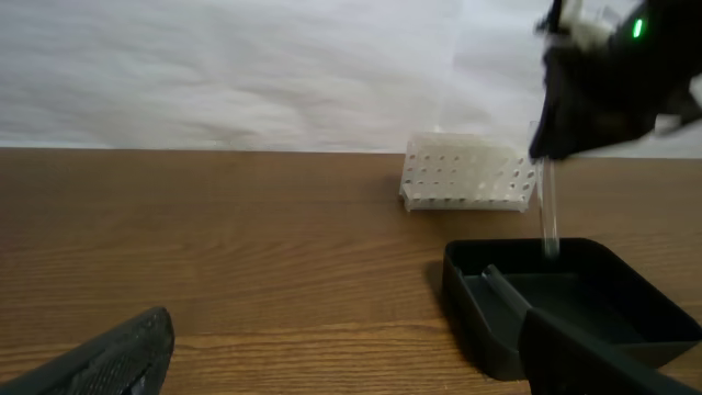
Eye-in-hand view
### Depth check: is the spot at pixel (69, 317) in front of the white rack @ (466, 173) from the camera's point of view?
yes

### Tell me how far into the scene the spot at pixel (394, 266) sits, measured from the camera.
around 38.7 centimetres

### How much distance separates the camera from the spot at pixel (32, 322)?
around 28.9 centimetres

